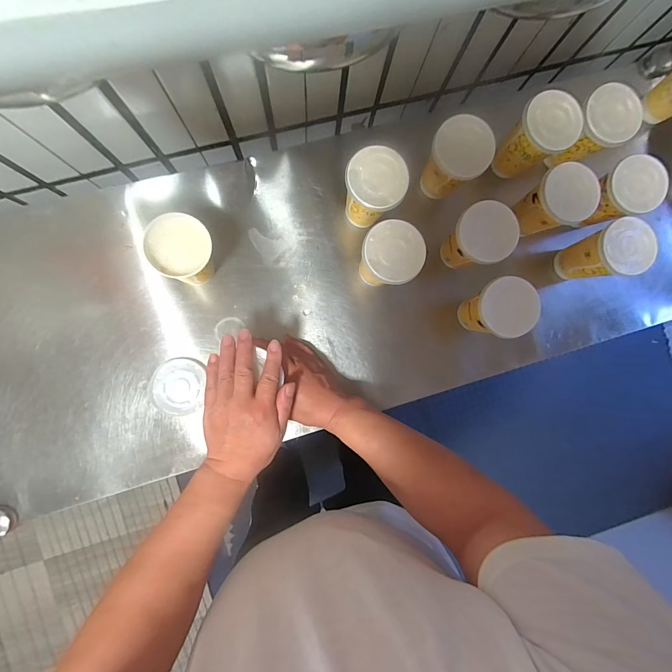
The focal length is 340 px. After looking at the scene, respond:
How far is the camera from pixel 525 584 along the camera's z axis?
245 mm

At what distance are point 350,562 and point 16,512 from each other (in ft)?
1.613

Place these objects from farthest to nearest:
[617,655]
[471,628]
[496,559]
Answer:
[496,559] > [471,628] > [617,655]

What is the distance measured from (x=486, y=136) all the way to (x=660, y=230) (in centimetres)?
40.6

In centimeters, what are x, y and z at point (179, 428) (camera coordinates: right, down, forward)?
(-22.8, 13.6, 49.5)

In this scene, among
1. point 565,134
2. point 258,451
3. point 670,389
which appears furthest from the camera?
point 670,389

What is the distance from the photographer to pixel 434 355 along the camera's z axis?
55.3cm

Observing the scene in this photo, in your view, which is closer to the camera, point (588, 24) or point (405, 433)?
point (405, 433)

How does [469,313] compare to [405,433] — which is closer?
[405,433]

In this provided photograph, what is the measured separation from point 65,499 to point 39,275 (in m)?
0.318

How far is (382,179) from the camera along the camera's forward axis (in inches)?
16.79

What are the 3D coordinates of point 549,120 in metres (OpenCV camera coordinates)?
(0.277, -0.279, 0.443)

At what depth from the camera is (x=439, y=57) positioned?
49.3 cm

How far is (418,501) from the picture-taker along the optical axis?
37.1cm

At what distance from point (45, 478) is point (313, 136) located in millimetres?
666

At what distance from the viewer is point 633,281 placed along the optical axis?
54.3 cm

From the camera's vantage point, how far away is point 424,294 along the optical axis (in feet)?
1.882

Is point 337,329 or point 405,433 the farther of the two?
point 337,329

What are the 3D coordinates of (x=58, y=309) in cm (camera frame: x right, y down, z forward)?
(-39.6, -3.7, 48.8)

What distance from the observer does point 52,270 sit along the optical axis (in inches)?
19.38

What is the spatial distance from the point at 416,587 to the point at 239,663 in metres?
0.140

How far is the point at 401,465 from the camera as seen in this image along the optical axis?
0.390 metres

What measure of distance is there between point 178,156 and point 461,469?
606mm
